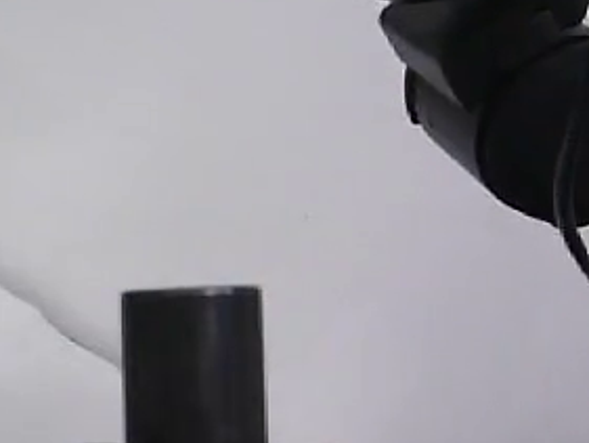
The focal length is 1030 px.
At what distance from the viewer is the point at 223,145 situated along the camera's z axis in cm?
74.4

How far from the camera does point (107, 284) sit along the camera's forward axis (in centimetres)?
78.9

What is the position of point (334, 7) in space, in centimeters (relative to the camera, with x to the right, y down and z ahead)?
(2.6, -14.4, 70.4)

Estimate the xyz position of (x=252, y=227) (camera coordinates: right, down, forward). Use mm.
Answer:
(-31, 5, 756)

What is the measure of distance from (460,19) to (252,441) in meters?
0.197

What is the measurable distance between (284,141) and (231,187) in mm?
52

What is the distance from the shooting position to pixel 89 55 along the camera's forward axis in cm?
74.1

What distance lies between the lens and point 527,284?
725mm

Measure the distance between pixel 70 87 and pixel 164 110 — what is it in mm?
73

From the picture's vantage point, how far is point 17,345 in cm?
74.1

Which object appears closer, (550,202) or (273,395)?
(550,202)

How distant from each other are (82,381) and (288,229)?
187 millimetres

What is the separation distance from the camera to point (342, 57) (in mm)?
712

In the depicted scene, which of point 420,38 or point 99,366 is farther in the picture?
point 99,366

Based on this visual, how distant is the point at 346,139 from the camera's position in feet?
2.384

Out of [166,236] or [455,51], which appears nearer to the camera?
[455,51]

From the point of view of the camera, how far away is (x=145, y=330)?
11.3cm

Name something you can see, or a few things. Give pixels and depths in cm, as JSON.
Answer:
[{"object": "sleeve", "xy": [193, 397], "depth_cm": 11.2}]
